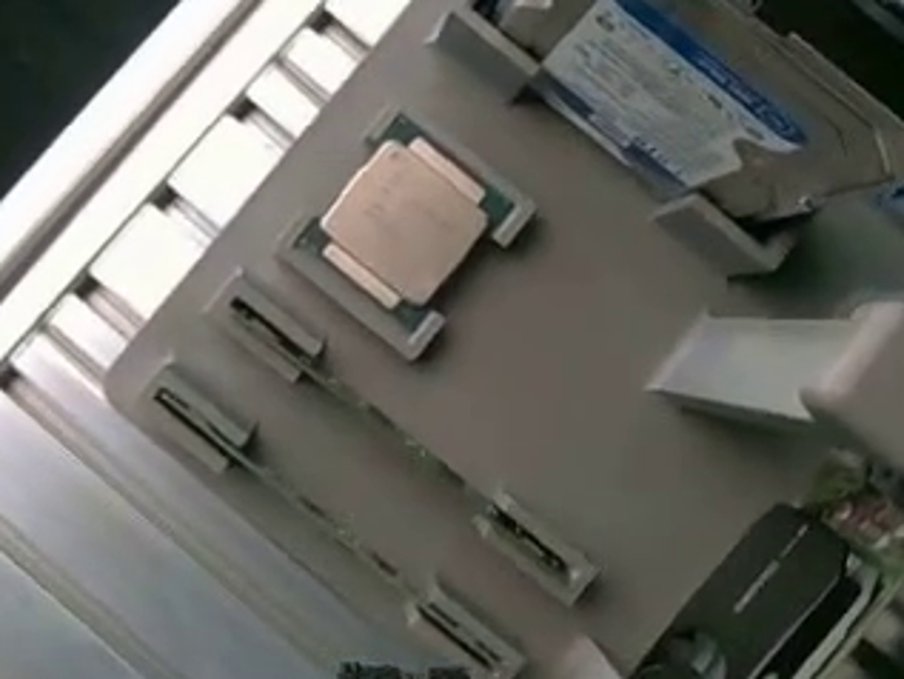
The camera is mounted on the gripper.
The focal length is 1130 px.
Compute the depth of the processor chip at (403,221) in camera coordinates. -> Close to 35.6 cm.
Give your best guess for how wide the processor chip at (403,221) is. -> Looks like 4.2 cm.
